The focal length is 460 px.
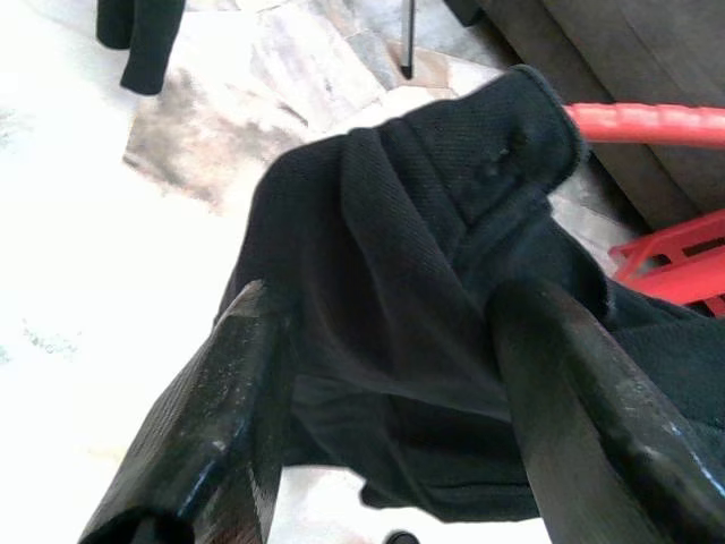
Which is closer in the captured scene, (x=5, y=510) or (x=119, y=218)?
(x=5, y=510)

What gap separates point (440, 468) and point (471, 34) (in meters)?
1.354

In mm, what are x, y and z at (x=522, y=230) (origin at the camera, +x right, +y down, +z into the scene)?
(34, -9, 100)

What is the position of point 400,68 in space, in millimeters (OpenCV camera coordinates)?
(79, -489, 1095)

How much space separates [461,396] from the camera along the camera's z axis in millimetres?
103

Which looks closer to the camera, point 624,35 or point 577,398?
point 577,398

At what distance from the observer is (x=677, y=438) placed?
56mm

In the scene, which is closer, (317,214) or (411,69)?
(317,214)

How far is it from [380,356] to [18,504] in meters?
0.679

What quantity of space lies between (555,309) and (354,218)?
0.137 feet

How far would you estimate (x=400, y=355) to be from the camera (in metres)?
0.101

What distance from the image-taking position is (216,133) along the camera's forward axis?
0.839m

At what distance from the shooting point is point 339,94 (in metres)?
0.988

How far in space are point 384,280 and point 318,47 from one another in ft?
3.468

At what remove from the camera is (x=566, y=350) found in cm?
7.0

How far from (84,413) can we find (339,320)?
65.8 cm

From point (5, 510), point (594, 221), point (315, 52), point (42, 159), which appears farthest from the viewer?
point (594, 221)

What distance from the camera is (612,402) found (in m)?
0.060

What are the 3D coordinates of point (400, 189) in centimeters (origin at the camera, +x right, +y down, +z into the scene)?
(0.6, -1.6, 9.0)

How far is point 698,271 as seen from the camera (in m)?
0.838

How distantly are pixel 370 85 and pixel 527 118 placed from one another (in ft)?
3.361

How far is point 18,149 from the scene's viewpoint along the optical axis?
0.708 meters

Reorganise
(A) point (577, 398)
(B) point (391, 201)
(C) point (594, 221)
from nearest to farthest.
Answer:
(A) point (577, 398)
(B) point (391, 201)
(C) point (594, 221)
